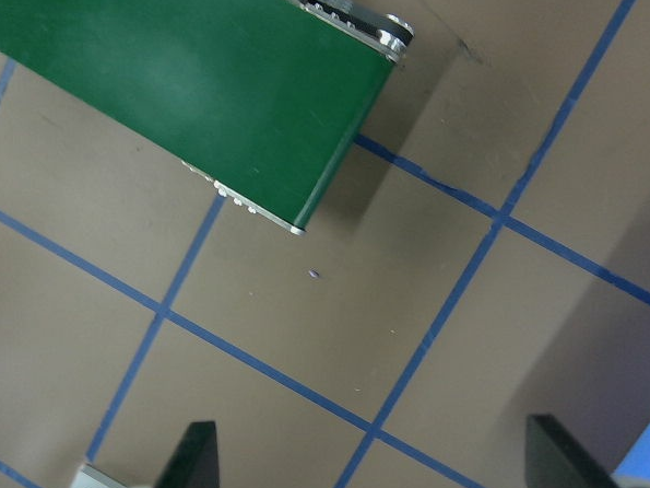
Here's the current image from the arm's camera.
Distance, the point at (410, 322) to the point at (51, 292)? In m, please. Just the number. 0.365
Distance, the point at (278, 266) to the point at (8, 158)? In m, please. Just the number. 0.294
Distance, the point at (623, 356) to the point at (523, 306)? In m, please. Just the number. 0.102
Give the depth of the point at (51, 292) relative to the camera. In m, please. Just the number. 0.523
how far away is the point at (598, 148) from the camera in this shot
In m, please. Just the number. 0.443
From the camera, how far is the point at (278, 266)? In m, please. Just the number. 0.491
